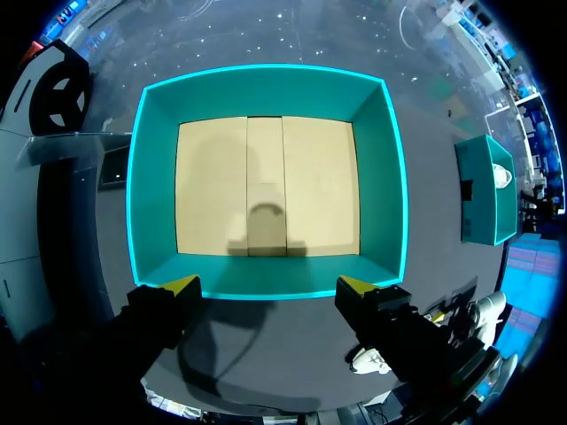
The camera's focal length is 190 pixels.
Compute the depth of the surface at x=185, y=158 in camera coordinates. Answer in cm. 32.2 centimetres.
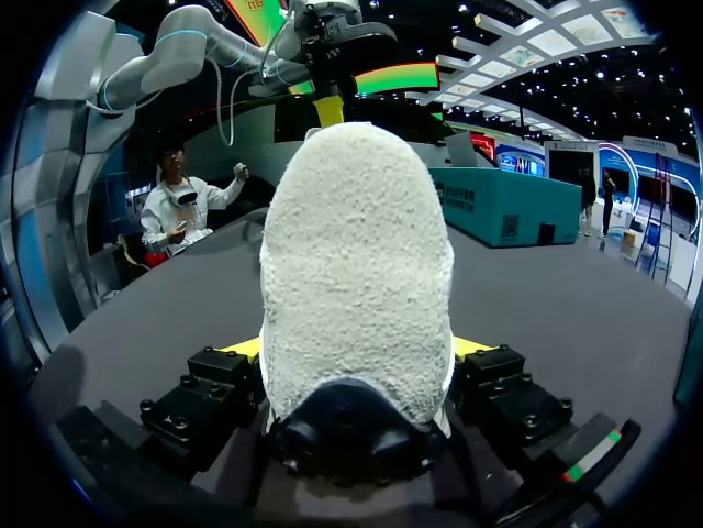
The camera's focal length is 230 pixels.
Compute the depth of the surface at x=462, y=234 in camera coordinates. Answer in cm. 45.3 centimetres.
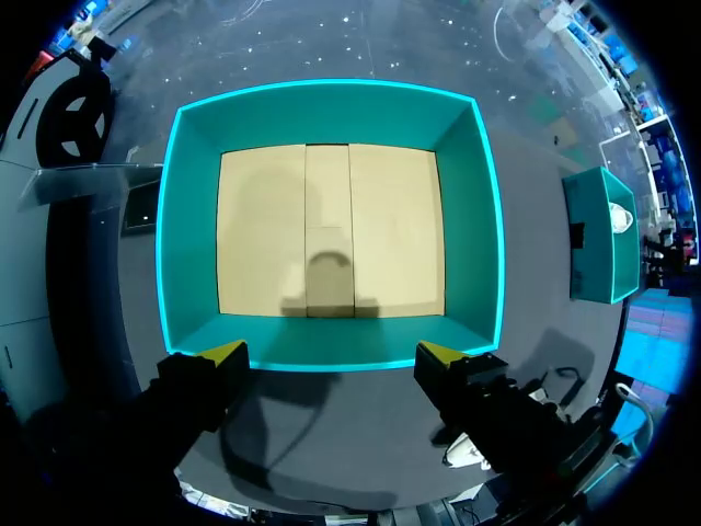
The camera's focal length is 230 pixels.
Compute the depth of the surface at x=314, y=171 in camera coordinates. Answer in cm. 32.4 centimetres.
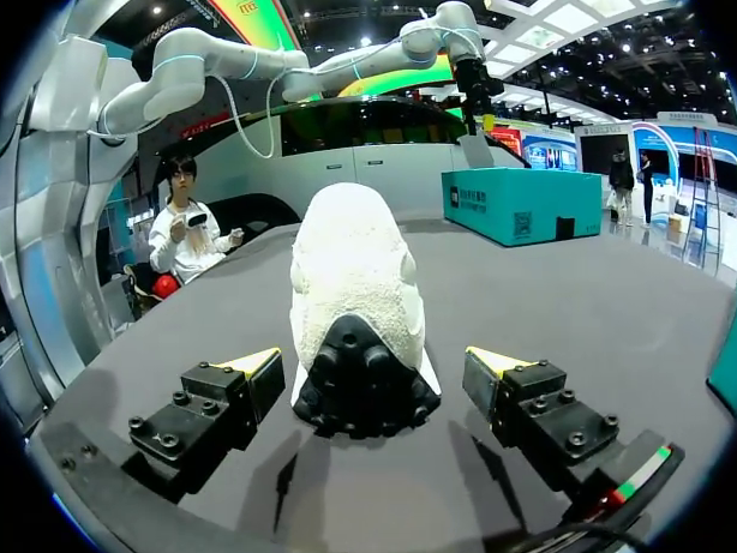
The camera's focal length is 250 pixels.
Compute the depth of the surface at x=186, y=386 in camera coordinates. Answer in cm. 6.6 centimetres.
